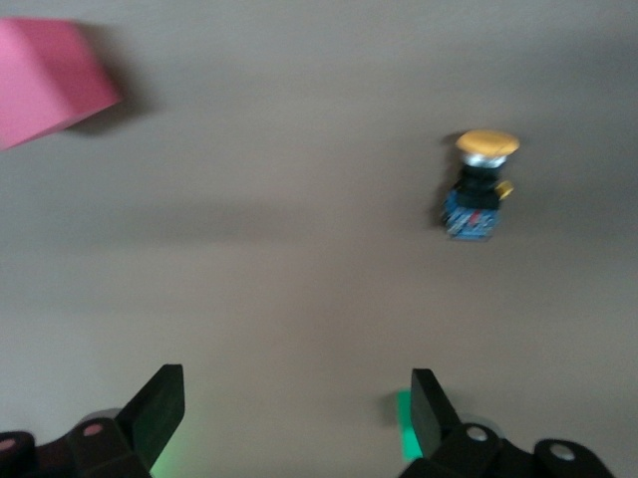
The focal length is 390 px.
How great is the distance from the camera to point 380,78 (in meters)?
0.274

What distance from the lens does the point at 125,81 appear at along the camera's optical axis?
0.926 feet

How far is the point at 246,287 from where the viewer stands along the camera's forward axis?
368 mm

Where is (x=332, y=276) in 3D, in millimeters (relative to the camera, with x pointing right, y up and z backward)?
(10, -31, -358)

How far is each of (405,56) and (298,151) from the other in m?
0.102

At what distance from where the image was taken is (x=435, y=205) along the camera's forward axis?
0.319 m

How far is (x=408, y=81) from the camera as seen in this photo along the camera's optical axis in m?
0.274

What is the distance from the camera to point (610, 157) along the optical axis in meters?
0.292

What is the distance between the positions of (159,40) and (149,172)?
101 mm

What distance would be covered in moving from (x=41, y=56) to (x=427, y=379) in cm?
27.8

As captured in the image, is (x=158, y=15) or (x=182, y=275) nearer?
(x=158, y=15)

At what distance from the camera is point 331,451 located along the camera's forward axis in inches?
19.17

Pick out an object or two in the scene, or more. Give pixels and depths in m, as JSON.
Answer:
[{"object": "button", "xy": [477, 189], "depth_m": 0.281}]

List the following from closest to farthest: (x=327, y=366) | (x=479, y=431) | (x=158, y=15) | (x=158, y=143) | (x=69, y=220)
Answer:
(x=479, y=431), (x=158, y=15), (x=158, y=143), (x=69, y=220), (x=327, y=366)

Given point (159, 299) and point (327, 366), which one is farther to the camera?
point (327, 366)

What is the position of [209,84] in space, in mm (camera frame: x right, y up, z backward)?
(-82, 117, -281)

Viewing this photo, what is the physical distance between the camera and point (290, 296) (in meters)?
0.371

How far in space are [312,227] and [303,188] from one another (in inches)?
1.43
